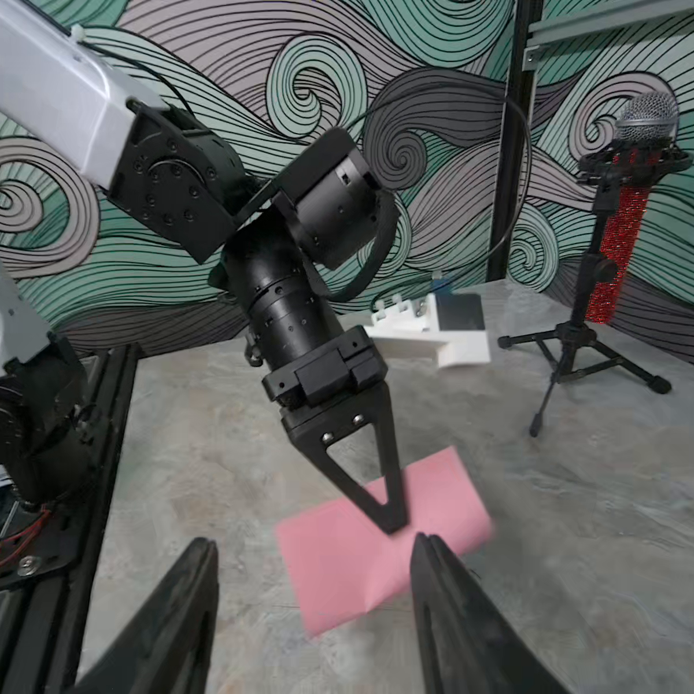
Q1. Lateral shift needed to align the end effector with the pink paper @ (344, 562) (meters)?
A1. Right: 0.02 meters

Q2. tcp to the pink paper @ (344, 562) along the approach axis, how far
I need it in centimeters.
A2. 8 centimeters

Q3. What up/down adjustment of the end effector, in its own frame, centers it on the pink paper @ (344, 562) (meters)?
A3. Down: 0.12 meters

